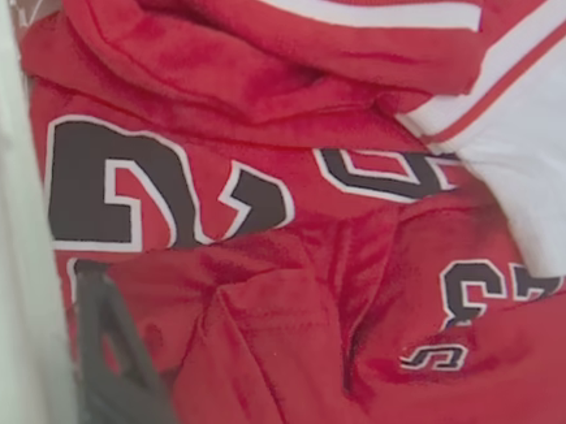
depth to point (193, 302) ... 23.4 cm
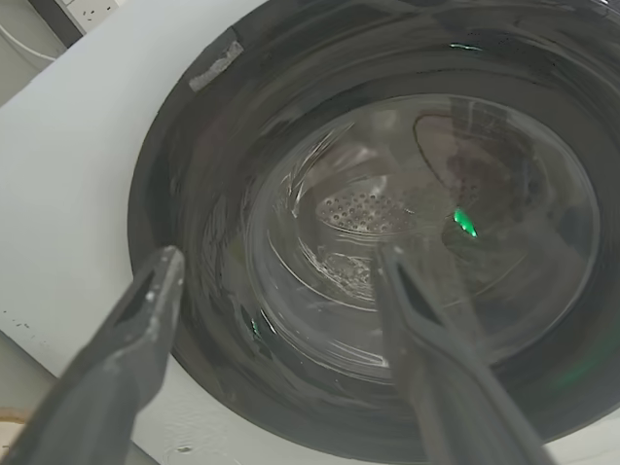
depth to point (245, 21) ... 32.1 cm
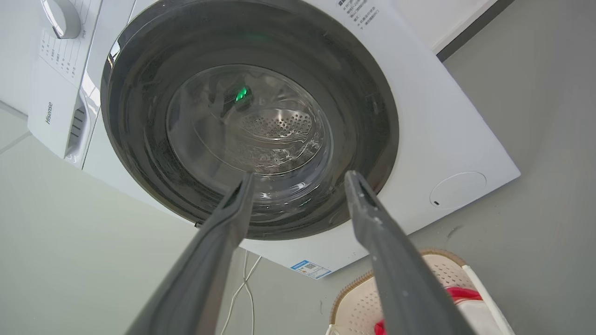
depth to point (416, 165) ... 44.6 cm
